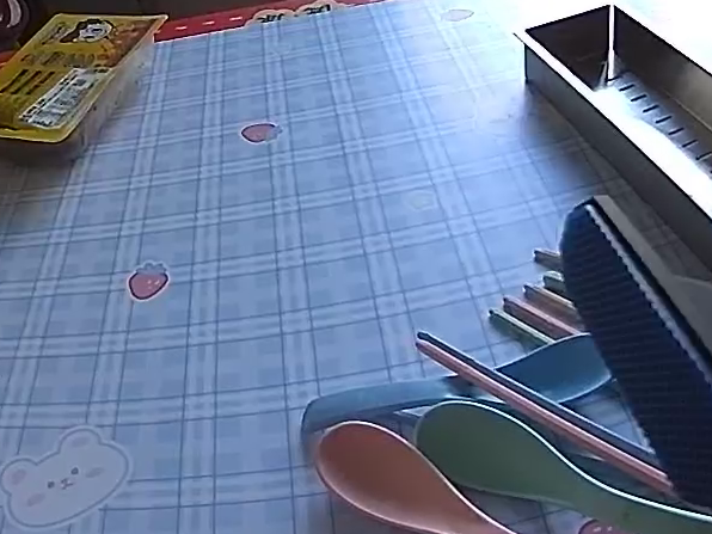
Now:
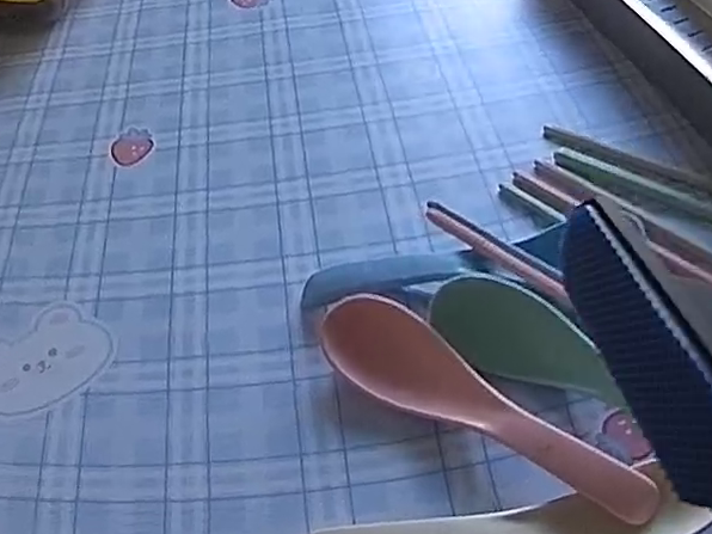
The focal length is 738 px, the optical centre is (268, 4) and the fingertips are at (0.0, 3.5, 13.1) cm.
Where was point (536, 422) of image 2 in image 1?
out of view
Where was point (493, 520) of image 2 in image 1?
out of view
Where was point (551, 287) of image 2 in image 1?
[530, 408]
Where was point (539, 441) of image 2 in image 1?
out of view
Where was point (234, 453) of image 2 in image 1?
out of view
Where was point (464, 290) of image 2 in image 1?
[448, 414]
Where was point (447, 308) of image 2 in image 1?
[432, 431]
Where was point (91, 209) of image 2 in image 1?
[110, 340]
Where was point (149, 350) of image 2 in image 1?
[162, 470]
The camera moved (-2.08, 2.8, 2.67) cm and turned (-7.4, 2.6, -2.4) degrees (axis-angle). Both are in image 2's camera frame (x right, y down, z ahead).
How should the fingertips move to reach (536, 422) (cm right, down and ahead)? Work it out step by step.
Match in image 1: out of view, so can't triangulate
Depth ~ 21.4 cm
Right of the camera ~ 9.3 cm
Down from the camera ~ 14.5 cm
Offset = (right, down, depth) - fingertips = (9.3, 14.5, 21.4) - (0.0, 3.5, 13.1) = (9.3, 11.0, 8.3) cm
Between the fingers? no
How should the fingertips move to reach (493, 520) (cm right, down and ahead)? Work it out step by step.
Match in image 1: out of view, so can't triangulate
Depth ~ 18.9 cm
Right of the camera ~ 7.4 cm
Down from the camera ~ 16.8 cm
Offset = (right, down, depth) - fingertips = (7.4, 16.8, 18.9) - (0.0, 3.5, 13.1) = (7.4, 13.3, 5.8) cm
Between the fingers? no
